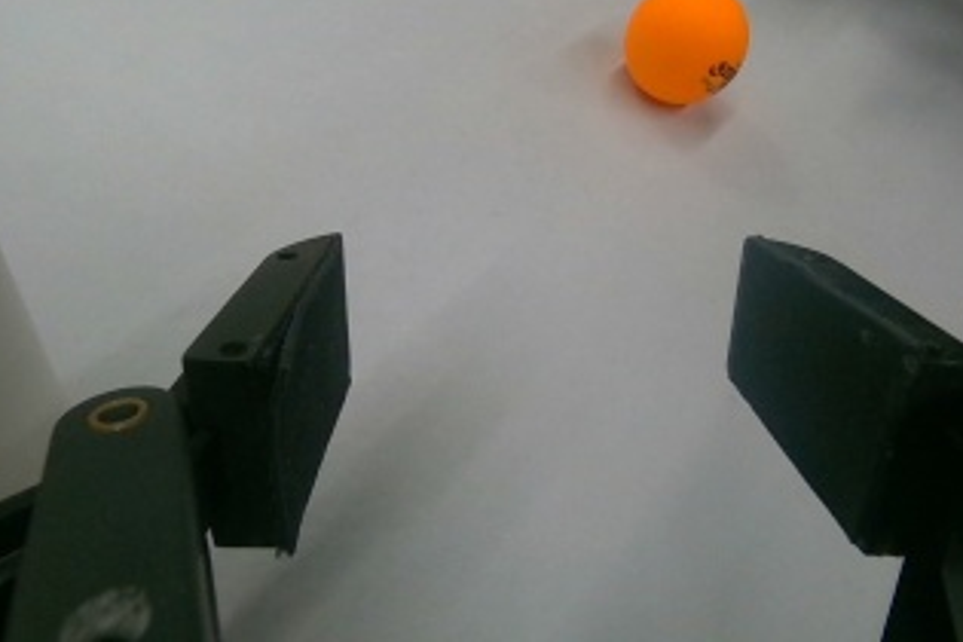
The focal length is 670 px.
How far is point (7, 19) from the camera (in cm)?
18.8
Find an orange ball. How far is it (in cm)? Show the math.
Location: (686, 25)
Opposite edges: (645, 0), (727, 82)
Apparent size = √((727 - 645)² + (82 - 0)²) = 116 px
True size ≈ 3.8 cm
Depth = focal length × true size / apparent size = 670 × 3.8 / 116 = 21.9 cm
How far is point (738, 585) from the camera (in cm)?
14.5
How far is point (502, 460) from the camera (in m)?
0.149
